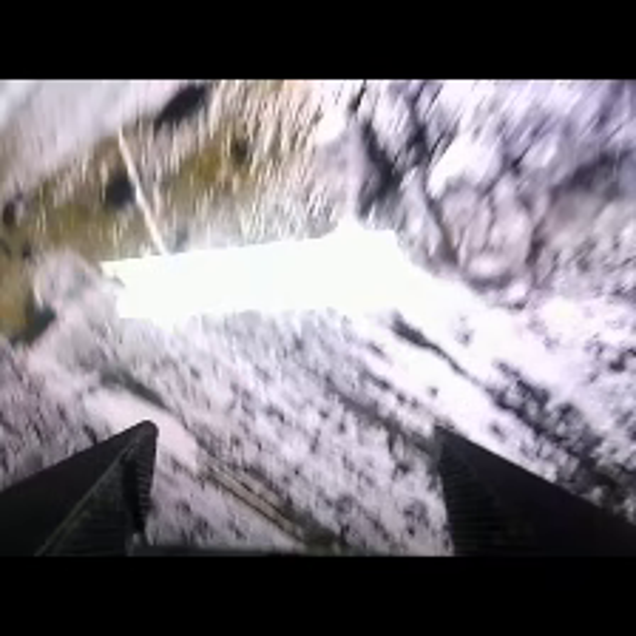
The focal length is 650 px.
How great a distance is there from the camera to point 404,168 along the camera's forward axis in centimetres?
32.2

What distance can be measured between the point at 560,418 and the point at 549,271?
0.251 feet

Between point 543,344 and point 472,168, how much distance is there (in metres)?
0.09

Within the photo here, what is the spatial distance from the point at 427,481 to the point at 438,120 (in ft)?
0.64

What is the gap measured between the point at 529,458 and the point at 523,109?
0.572 ft

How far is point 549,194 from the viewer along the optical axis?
0.989 feet

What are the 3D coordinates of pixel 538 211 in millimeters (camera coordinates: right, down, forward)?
(121, -67, 305)

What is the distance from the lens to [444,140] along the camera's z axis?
12.23 inches

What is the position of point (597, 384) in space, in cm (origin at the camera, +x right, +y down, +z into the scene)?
(15.6, 1.5, 32.0)

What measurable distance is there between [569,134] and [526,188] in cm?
2.8

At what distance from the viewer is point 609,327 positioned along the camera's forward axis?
12.22 inches

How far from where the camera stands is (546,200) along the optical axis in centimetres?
30.3

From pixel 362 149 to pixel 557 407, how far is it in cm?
16.4

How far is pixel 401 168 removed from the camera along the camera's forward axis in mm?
322

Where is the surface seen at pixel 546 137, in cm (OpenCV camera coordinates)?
(12.1, -9.8, 29.5)

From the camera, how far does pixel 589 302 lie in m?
0.31

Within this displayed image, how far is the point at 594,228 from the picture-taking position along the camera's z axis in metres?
0.30

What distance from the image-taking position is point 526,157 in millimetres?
300
